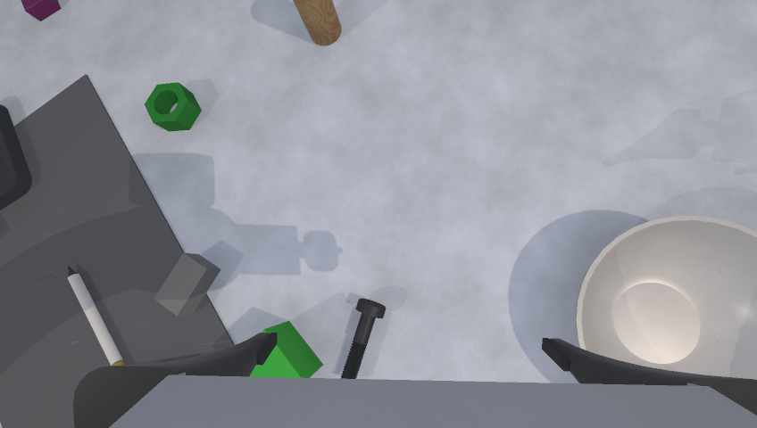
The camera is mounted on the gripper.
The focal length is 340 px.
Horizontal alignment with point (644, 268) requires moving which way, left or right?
right
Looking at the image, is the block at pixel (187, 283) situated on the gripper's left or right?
left
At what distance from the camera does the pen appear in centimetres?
30.0
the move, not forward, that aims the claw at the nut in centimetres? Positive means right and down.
(-21.9, -13.1)
